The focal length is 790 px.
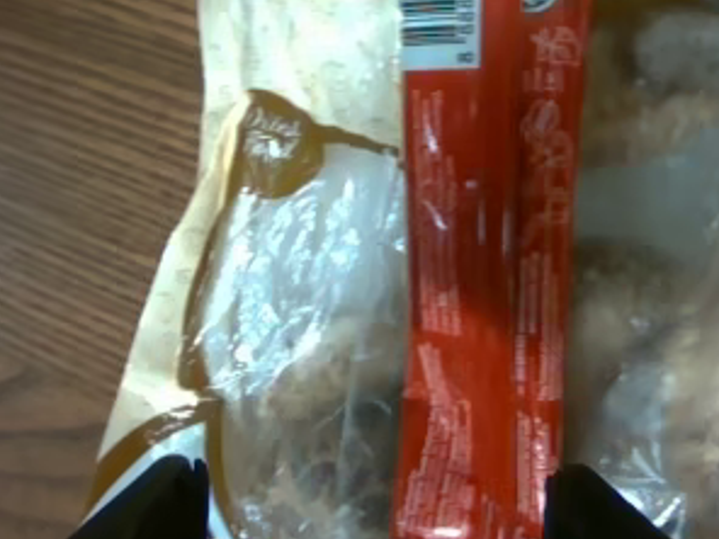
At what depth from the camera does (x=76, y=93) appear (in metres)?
0.18

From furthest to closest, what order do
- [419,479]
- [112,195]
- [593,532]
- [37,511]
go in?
1. [37,511]
2. [112,195]
3. [419,479]
4. [593,532]

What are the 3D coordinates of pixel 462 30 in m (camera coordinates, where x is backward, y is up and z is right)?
(-0.117, 0.036, 0.016)

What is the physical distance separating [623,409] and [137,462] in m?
0.09

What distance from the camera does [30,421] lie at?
21.0cm

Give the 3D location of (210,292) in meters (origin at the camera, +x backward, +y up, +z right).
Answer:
(-0.154, -0.004, -0.029)

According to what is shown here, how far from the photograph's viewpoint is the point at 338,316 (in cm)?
14.7

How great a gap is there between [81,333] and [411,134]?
113mm

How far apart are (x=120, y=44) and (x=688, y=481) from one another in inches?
5.78

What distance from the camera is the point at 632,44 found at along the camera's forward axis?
11.6 centimetres

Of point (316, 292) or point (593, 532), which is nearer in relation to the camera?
point (593, 532)

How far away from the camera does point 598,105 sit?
0.12m

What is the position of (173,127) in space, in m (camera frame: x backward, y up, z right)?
(-0.178, 0.032, -0.042)

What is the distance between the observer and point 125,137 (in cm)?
18.3

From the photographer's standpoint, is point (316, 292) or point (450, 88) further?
point (316, 292)

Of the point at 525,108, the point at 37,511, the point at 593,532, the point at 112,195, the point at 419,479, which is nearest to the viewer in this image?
the point at 593,532

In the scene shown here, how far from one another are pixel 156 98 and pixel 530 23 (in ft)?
0.32

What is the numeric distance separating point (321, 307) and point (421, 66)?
0.05m

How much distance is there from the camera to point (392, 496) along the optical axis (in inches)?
5.63

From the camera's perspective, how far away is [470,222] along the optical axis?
123 millimetres

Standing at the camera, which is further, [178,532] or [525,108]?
[525,108]

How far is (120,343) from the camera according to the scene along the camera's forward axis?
19.5 cm

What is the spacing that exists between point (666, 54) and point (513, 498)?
74mm
